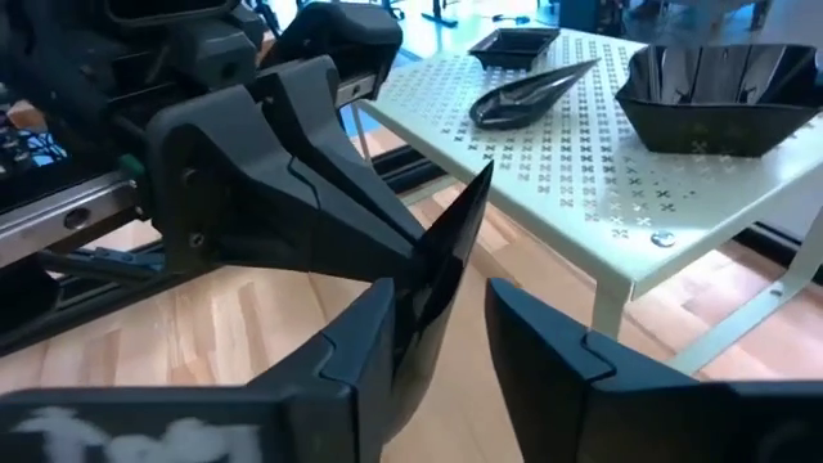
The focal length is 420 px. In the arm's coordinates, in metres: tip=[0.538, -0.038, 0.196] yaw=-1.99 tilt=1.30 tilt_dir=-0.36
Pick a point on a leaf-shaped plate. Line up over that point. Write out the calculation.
Leaf-shaped plate: at (453, 245)
Going straight down, the gripper lands at: (451, 302)
Error right in the image ≈ 0.003 m
Error up in the image ≈ 0.009 m
Image right, in the arm's axes = (cos(yaw), sin(yaw)) = (cos(-1.99), sin(-1.99)) = (-0.407, -0.913)
Image up, in the arm's axes = (-sin(yaw), cos(yaw)) = (0.913, -0.407)
Move = error right · image right + error up · image up = 0.003 · (-0.407, -0.913) + 0.009 · (0.913, -0.407) = (0.007, -0.006) m
New position = tip + move = (0.538, -0.038) + (0.007, -0.006) = (0.545, -0.044) m
Distance to move = √(0.007² + (-0.006)²) = 0.009 m
Lined up before moving (within 0.02 m)? 0.009 < 0.02, so yes
